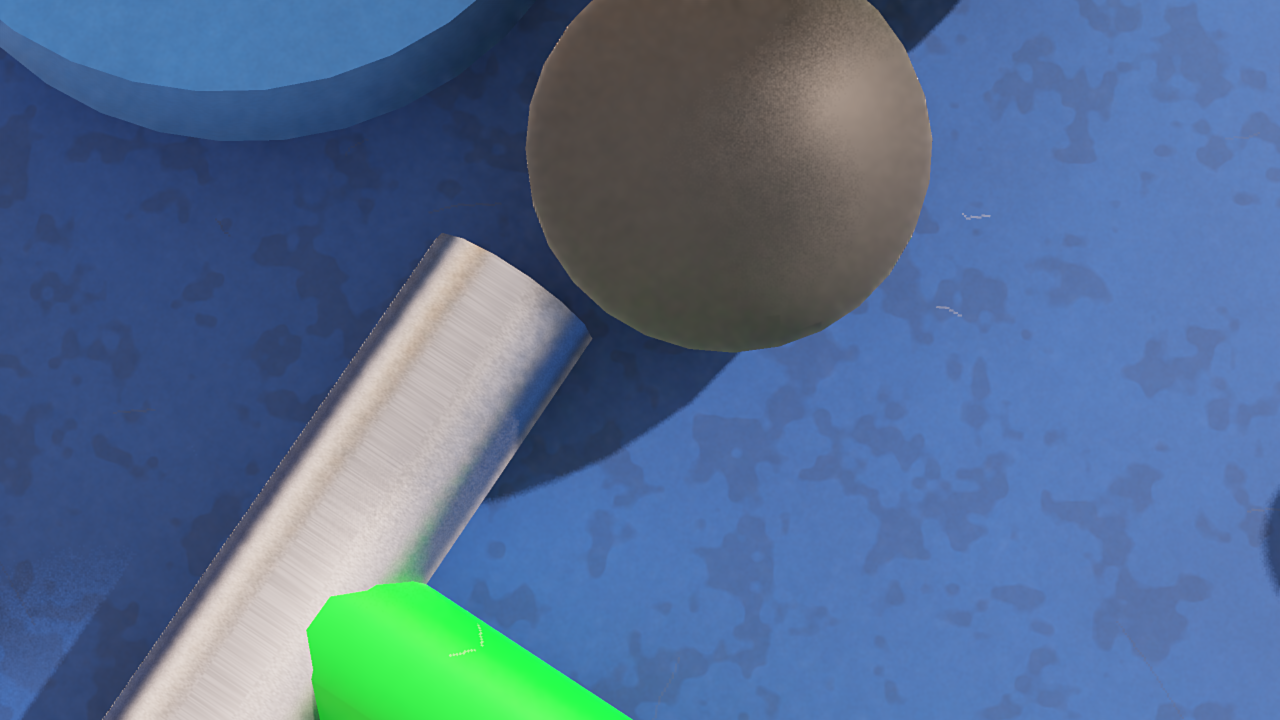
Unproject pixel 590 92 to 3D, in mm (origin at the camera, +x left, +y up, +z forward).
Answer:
(7, 36, 382)

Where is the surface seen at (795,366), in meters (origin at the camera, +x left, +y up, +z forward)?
(-0.023, -0.001, 0.424)

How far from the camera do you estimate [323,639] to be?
38.9cm

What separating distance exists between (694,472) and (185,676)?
8.1 centimetres

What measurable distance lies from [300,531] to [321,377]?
0.125 feet

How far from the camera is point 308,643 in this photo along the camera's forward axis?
0.39 meters

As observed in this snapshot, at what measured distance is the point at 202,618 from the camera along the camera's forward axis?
0.39m

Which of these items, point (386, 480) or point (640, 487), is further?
point (640, 487)

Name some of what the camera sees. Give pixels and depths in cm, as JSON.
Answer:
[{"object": "ball", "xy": [728, 163], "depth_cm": 37.4}]

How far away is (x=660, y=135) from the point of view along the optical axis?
14.78 inches

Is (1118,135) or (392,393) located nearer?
(392,393)

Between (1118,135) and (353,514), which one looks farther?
(1118,135)

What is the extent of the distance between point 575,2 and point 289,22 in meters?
0.05

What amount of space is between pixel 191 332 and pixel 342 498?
0.05m

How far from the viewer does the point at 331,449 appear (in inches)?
15.58

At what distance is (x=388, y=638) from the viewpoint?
0.39 meters

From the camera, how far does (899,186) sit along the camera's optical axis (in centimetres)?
38.6

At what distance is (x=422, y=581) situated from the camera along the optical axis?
0.40m
